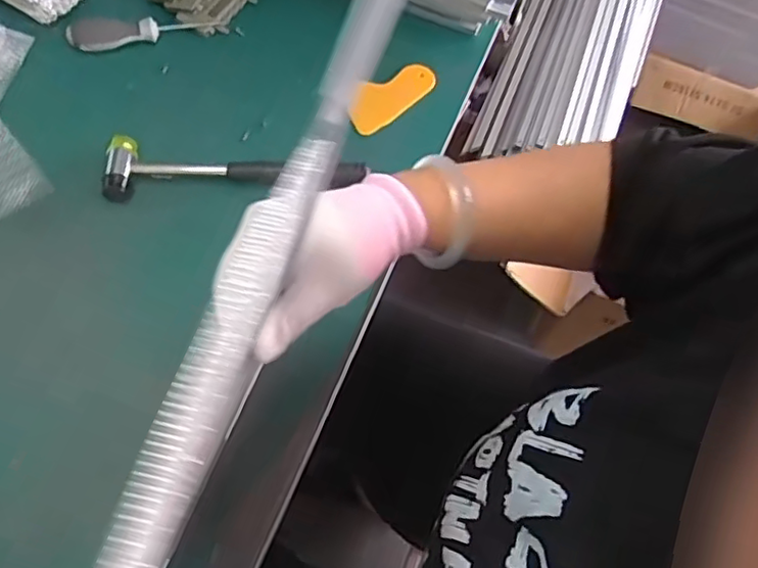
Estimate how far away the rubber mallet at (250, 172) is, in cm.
60.2
